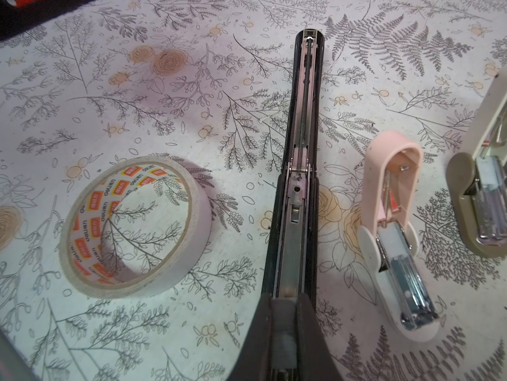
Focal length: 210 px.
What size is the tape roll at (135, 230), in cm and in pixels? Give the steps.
Actual size ≈ 9.2 cm
Edge pixels: (88, 185), (180, 280)
Apparent size = √((180 − 88)² + (280 − 185)²) = 132 px
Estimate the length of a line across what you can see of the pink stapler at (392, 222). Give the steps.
Actual size ≈ 10.7 cm
Edge pixels: (384, 132), (403, 334)
Apparent size = √((403 − 384)² + (334 − 132)²) = 203 px
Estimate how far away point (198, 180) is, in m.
0.18
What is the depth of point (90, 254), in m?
0.15
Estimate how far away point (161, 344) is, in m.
0.13
